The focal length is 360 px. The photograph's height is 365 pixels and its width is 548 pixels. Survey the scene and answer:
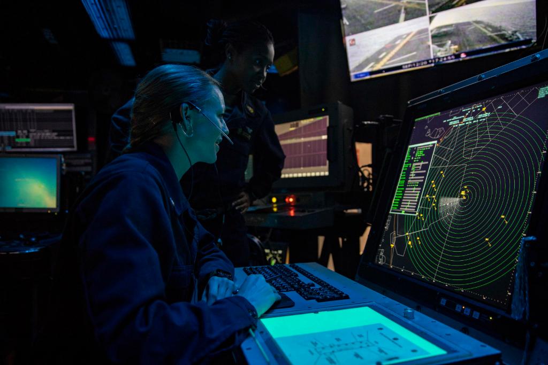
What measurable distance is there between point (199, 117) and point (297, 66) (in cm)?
233

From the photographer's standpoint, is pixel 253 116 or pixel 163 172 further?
pixel 253 116

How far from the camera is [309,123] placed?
2.37 meters

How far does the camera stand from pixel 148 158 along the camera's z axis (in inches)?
31.7

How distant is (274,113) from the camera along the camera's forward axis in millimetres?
3775

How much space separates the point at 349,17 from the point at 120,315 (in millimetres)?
2044

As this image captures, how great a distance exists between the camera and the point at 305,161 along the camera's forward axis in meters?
2.37

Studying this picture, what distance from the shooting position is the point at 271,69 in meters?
3.95

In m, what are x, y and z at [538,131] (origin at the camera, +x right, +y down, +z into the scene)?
(0.47, -0.09, 0.64)

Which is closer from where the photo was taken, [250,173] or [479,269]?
[479,269]

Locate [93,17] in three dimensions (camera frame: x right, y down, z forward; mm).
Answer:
(-1676, -1534, 3340)

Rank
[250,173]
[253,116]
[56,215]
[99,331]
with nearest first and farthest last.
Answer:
1. [99,331]
2. [253,116]
3. [250,173]
4. [56,215]

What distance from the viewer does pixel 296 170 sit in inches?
95.7

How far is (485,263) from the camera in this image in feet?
2.16

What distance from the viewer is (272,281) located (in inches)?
35.6

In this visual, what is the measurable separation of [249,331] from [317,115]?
6.01 ft

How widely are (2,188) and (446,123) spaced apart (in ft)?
11.5

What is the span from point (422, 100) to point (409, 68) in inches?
39.7

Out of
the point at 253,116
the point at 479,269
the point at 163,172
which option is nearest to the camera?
the point at 479,269

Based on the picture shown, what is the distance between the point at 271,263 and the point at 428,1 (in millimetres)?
1647

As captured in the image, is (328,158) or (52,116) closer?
(328,158)

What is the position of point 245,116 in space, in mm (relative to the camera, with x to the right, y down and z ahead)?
(-144, -337, 1845)

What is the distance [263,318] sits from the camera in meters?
0.67
